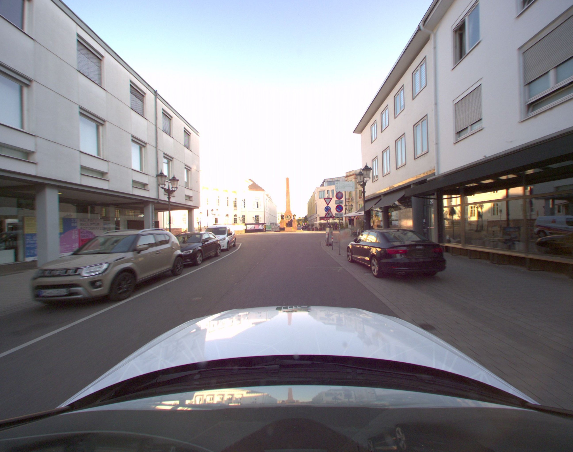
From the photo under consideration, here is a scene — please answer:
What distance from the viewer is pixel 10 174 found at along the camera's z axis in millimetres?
7769

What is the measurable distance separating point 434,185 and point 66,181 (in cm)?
1572

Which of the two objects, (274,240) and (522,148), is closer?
(522,148)

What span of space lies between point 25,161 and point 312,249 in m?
13.4

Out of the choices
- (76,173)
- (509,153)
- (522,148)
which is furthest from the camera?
(76,173)

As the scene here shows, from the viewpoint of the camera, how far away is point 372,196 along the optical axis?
1962cm

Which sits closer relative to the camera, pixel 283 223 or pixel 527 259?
pixel 527 259

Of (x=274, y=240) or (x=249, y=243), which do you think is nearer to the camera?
(x=249, y=243)

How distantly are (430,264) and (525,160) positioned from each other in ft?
10.7

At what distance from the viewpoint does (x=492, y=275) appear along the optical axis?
588 cm

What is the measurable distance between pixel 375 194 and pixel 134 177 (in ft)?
59.3

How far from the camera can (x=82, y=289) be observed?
13.9ft

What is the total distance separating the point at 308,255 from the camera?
11017mm

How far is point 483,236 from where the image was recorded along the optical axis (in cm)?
959

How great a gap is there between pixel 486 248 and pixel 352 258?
16.0 feet

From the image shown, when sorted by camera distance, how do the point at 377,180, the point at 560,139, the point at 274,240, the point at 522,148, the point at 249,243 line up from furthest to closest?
the point at 274,240
the point at 249,243
the point at 377,180
the point at 522,148
the point at 560,139

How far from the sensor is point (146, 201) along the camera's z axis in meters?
15.2

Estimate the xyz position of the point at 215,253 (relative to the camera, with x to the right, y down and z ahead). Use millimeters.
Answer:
(-3951, 1496, 11294)

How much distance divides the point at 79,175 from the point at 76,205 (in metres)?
7.97

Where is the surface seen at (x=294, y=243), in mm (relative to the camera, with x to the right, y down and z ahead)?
(323, 1574, 18623)

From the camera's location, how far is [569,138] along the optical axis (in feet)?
14.1

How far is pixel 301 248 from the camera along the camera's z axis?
47.4 ft

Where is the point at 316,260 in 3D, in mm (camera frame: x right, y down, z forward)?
(1113, 1550, 9323)
